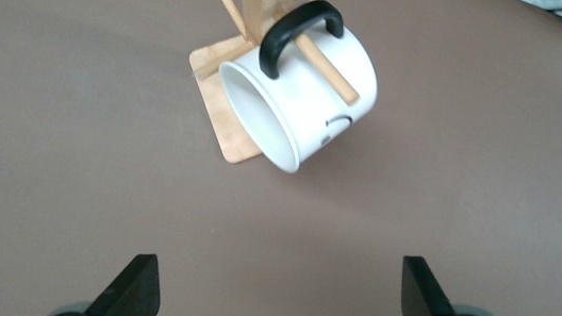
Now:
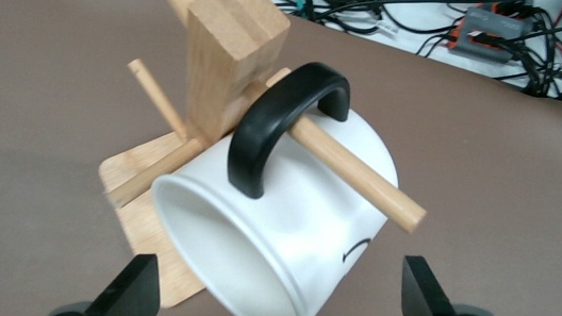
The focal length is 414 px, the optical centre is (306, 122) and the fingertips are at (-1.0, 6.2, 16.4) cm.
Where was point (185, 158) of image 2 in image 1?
[242, 52]
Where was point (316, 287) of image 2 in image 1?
[305, 137]
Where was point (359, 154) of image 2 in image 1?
[332, 60]
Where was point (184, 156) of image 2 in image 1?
[242, 51]
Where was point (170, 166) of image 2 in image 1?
[232, 56]
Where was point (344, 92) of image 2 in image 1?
[337, 19]
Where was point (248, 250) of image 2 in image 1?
[269, 111]
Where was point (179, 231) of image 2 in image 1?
[235, 100]
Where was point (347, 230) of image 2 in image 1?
[331, 107]
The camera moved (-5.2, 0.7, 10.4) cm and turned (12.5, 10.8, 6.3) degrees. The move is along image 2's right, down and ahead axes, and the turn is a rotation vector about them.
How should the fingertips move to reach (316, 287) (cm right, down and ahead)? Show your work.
In image 1: (305, 137)
Lens distortion: small
With the camera's turn undone = (305, 137) rotated by (-12.5, -10.8, -6.3) degrees = (231, 235)
Shift in x = 231 − 316 = -85 px
Pixels from centre = 231 − 306 = -75 px
Depth = (focal length × move right − pixels from centre × move ahead) ÷ shift = (414 × (-5.2) − (-75) × 10.4) ÷ (-85) = (-2152.8 − (-780)) ÷ (-85) = -1372.8 ÷ (-85) = 16.2 cm
Right of the camera = (x − centre x) × depth ÷ focal length = (316 − 306) × 16.2 ÷ 414 = 0.4 cm
Down from the camera = (y − centre y) × depth ÷ focal length = (287 − 122) × 16.2 ÷ 414 = 6.5 cm
From the fingertips = (right, down, depth) − fingertips = (0.4, 6.5, 16.2) − (-1.0, 6.2, 16.4) = (1.4, 0.3, -0.2) cm
Would closing now pinch that exact spot? yes
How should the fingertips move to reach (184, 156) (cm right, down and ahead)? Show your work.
In image 1: (242, 51)
Lens distortion: small
With the camera's turn undone = (242, 51) rotated by (-12.5, -10.8, -6.3) degrees = (157, 153)
Shift in x = 157 − 184 = -27 px
Pixels from centre = 157 − 306 = -149 px
Depth = (focal length × move right − pixels from centre × move ahead) ÷ shift = (414 × (-5.2) − (-149) × 10.4) ÷ (-27) = (-2152.8 − (-1549.6)) ÷ (-27) = -603.2 ÷ (-27) = 22.3 cm
Right of the camera = (x − centre x) × depth ÷ focal length = (184 − 306) × 22.3 ÷ 414 = -6.6 cm
Down from the camera = (y − centre y) × depth ÷ focal length = (156 − 122) × 22.3 ÷ 414 = 1.8 cm
From the fingertips = (right, down, depth) − fingertips = (-6.6, 1.8, 22.3) − (-1.0, 6.2, 16.4) = (-5.6, -4.4, 5.9) cm
Would closing now pinch that exact spot? no
